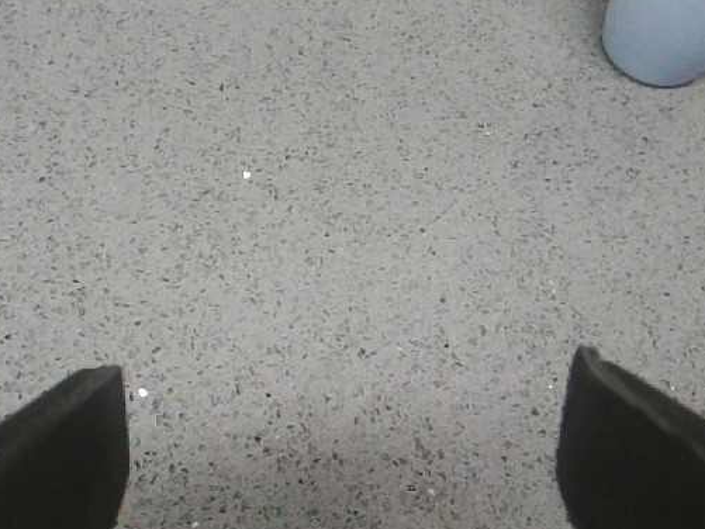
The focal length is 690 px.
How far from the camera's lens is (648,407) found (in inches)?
3.48

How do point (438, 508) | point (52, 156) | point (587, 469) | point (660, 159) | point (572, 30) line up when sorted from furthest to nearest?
point (572, 30) > point (660, 159) > point (52, 156) > point (438, 508) > point (587, 469)

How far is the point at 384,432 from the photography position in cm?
25.4

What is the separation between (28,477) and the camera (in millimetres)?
79

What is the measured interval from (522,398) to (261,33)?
8.36 inches

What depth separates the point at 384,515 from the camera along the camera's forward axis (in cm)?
24.1

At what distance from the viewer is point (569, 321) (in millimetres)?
282

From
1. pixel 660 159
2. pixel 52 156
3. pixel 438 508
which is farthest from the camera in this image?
pixel 660 159

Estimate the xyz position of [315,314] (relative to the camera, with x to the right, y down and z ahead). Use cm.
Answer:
(-1.4, 2.0, 27.3)

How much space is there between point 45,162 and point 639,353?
257 mm

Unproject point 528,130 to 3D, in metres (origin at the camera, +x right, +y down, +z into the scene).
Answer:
(0.083, -0.064, 0.327)

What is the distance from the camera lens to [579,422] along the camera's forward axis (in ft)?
0.34

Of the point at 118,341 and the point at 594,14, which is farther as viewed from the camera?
the point at 594,14

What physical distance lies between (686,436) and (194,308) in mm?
213

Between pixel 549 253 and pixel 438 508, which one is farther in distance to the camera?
pixel 549 253

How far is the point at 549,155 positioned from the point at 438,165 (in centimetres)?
5.3

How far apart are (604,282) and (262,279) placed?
14.3cm

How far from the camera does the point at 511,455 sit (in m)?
0.26

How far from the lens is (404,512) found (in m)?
0.24

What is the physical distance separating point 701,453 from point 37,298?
24.6 cm

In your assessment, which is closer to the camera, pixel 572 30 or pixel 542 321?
pixel 542 321

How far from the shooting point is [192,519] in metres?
0.23

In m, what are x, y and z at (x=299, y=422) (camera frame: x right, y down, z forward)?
(-0.019, 0.058, 0.252)
